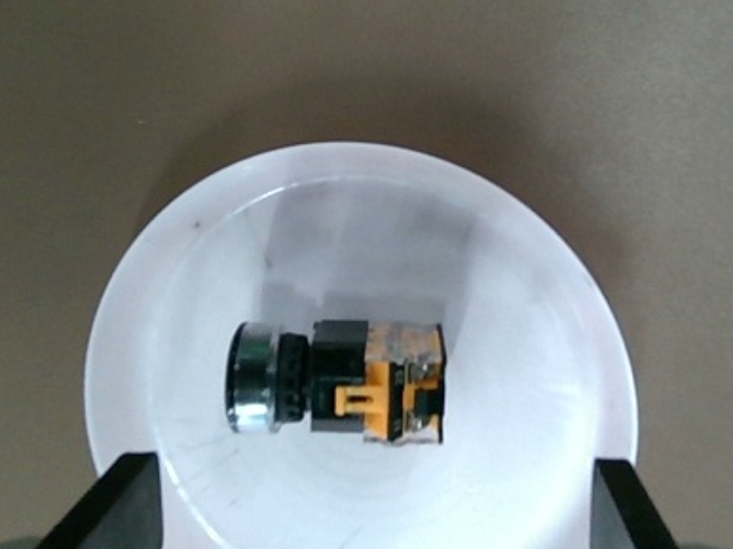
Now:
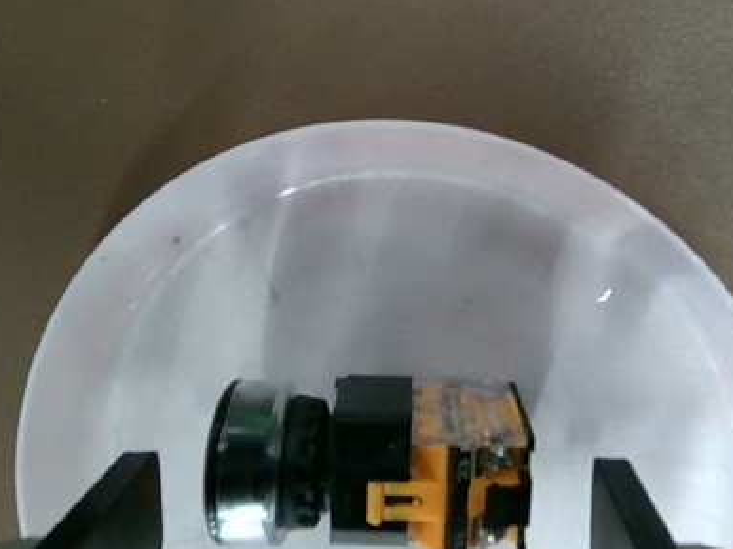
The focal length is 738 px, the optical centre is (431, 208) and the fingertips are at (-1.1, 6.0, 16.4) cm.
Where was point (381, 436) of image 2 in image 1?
[344, 357]
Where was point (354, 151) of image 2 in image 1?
[324, 162]
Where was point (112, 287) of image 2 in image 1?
[151, 260]
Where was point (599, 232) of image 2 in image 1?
[498, 220]
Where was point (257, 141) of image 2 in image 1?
[253, 157]
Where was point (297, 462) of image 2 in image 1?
[287, 375]
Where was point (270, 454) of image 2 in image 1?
[269, 372]
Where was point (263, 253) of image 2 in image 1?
[260, 233]
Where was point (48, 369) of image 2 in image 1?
[109, 316]
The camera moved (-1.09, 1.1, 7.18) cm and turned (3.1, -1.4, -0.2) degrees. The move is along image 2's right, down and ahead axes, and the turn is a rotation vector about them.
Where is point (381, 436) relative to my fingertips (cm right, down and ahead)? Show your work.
Same point in image 1: (344, 357)
Lens distortion: small
Without the rotation = (344, 357) rotated by (-3.1, 1.4, 0.2) degrees = (361, 398)
Parallax in y = 398 − 436 = -38 px
Pixels from centre = 398 − 208 = 190 px
Depth = (focal length × move down − pixels from centre × move ahead) / parallax = (738 × 1.1 − 190 × 7.18) / (-38) = (811.8 − 1364.2) / (-38) = -552.4 / (-38) = 14.5 cm
Right of the camera = (x − centre x) × depth / focal length = (381 − 431) × 14.5 / 738 = -1.0 cm
Down from the camera = (y − centre y) × depth / focal length = (436 − 208) × 14.5 / 738 = 4.5 cm
From the fingertips = (right, down, depth) − fingertips = (-1.0, 4.5, 14.5) − (-1.1, 6.0, 16.4) = (0.1, -1.5, -1.9) cm
Between the fingers? maybe
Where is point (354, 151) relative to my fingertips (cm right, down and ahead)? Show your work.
Same point in image 1: (324, 162)
Lens distortion: small
Without the rotation = (324, 162) rotated by (-3.1, 1.4, 0.2) degrees = (343, 202)
Parallax in y = 202 − 151 = 51 px
Pixels from centre = 202 − 208 = -6 px
Depth = (focal length × move down − pixels from centre × move ahead) / parallax = (738 × 1.1 − (-6) × 7.18) / 51 = (811.8 − (-43.08)) / 51 = 854.88 / 51 = 16.8 cm
Right of the camera = (x − centre x) × depth / focal length = (354 − 431) × 16.8 / 738 = -1.8 cm
Down from the camera = (y − centre y) × depth / focal length = (151 − 208) × 16.8 / 738 = -1.3 cm
From the fingertips = (right, down, depth) − fingertips = (-1.8, -1.3, 16.8) − (-1.1, 6.0, 16.4) = (-0.7, -7.3, 0.4) cm
Between the fingers? no
